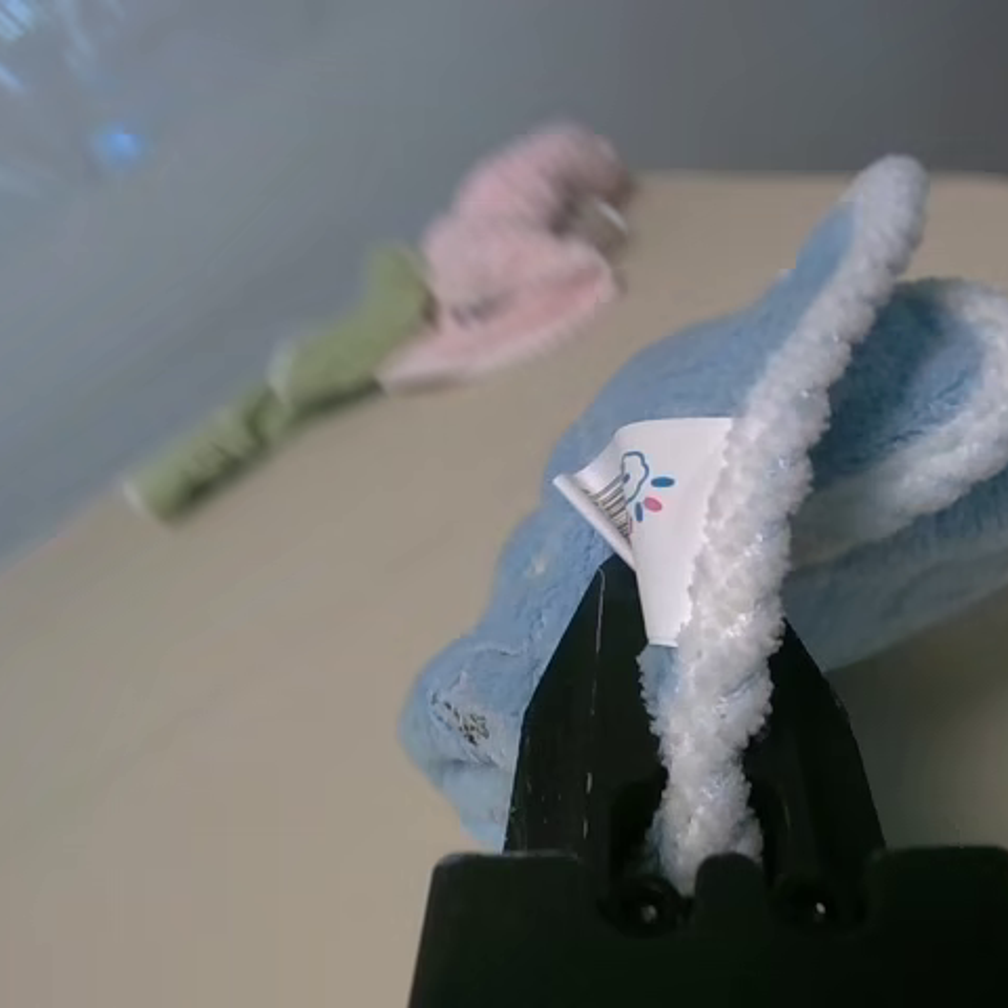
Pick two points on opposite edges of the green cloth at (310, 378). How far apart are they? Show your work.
Actual size ~ 27.4 cm
Endpoints: (154, 518), (425, 276)
Apparent size = sqrt((425 - 154)**2 + (518 - 276)**2) = 363 px
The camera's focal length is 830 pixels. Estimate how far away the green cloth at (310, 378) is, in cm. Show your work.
Distance from the camera = focal length * actual size / apparent size = 830 * 27.4 / 363 = 62.7 cm
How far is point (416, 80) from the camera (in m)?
1.01
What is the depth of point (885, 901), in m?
0.06
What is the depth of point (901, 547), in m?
0.12
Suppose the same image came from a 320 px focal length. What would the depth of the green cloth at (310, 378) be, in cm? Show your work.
Distance from the camera = focal length * actual size / apparent size = 320 * 27.4 / 363 = 24.2 cm
